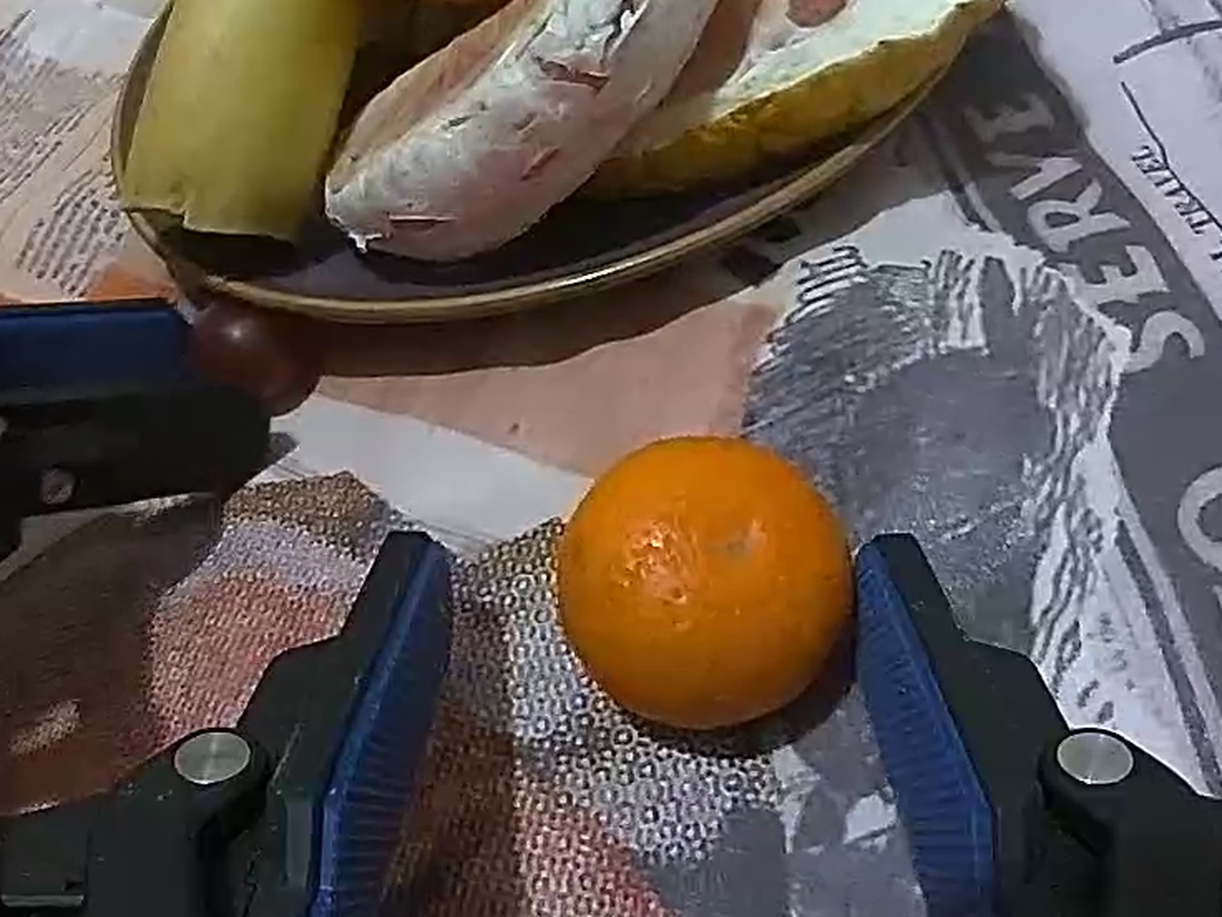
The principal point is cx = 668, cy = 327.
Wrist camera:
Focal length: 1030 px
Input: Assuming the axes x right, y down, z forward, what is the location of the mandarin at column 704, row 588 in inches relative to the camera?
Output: (0.3, 1.1, 4.1)
